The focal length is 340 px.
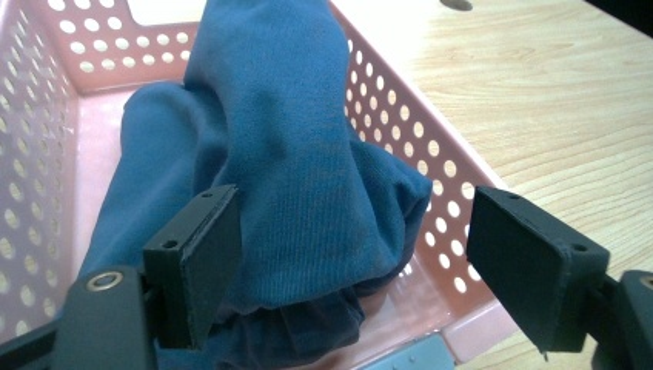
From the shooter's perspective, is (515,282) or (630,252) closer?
(515,282)

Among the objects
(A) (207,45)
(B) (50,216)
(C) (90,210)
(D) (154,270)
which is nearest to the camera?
(D) (154,270)

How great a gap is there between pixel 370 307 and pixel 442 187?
0.08 meters

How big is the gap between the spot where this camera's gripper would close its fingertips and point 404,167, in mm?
41

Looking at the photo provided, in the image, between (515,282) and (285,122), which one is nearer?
(515,282)

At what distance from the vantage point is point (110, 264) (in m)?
0.15

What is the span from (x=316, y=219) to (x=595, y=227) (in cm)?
24.7

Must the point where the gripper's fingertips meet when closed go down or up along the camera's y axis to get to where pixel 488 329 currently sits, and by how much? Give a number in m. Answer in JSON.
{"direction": "down", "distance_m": 0.040}

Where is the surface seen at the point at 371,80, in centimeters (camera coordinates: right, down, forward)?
(3.0, -6.9, 22.1)

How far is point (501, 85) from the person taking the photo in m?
0.36

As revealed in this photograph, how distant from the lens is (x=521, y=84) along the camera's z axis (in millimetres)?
367

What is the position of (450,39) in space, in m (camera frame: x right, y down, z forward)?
(0.154, -0.182, 0.414)

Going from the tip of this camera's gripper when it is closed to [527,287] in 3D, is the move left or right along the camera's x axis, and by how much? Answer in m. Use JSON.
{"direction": "right", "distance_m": 0.036}

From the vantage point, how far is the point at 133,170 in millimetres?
193

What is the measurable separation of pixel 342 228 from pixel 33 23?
26.0cm

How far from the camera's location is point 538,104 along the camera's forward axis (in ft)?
1.13

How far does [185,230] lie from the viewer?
0.233 feet

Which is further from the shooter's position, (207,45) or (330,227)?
(207,45)

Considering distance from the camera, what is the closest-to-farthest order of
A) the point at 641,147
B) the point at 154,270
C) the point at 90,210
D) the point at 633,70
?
the point at 154,270 < the point at 90,210 < the point at 641,147 < the point at 633,70

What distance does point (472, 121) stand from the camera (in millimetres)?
314

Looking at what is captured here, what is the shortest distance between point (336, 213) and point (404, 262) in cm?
7.5

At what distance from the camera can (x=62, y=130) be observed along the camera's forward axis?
0.22 meters

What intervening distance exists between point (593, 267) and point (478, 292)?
115 millimetres

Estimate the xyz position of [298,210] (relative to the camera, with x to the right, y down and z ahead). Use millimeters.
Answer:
(-9, 8, 109)

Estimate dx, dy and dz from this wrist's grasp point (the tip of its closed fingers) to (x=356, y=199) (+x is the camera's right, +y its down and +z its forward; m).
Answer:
(0.001, -0.002, 0.007)

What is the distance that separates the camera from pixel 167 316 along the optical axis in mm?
66

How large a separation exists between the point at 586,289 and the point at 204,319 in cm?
7.8
